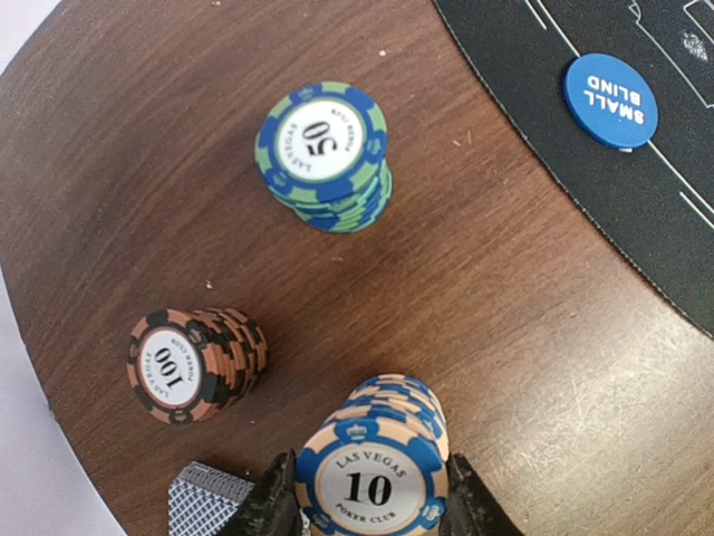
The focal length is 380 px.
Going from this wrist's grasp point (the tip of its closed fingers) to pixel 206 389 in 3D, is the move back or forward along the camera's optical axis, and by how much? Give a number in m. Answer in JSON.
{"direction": "forward", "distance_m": 0.017}

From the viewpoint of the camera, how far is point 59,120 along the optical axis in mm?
179

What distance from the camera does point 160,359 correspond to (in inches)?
4.46

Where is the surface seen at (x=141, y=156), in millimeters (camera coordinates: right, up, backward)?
(-118, 64, -165)

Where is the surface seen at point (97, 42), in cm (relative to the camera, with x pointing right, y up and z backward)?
(-18.8, 16.5, -18.0)

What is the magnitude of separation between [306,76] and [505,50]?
0.303 feet

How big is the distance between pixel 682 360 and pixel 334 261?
0.162m

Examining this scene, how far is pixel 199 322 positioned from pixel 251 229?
0.052m

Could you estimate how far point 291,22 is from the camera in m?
0.158

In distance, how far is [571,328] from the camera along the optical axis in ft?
0.441

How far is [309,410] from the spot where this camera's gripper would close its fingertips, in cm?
5.9

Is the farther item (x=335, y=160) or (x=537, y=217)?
(x=537, y=217)

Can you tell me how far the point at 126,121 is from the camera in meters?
0.169

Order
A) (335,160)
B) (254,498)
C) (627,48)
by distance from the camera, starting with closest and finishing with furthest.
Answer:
(254,498) < (335,160) < (627,48)

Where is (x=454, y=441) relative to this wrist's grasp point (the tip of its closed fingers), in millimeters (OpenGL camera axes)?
(34, -12, -45)

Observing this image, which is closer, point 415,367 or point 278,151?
point 278,151

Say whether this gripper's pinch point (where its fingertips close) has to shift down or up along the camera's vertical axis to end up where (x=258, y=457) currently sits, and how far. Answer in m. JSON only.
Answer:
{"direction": "down", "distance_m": 0.026}

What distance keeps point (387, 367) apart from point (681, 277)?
136mm

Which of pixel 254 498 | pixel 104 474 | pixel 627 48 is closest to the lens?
pixel 254 498

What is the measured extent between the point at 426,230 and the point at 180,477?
0.492ft

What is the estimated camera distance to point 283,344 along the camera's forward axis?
0.491ft

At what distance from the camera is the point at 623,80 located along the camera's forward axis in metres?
0.128

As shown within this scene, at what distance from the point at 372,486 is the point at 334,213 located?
3.30 inches

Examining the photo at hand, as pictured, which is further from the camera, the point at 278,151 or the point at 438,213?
the point at 438,213

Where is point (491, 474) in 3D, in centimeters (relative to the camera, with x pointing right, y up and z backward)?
(5.1, -8.0, -13.6)

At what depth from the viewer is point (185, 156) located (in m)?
0.161

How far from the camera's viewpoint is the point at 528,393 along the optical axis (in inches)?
5.33
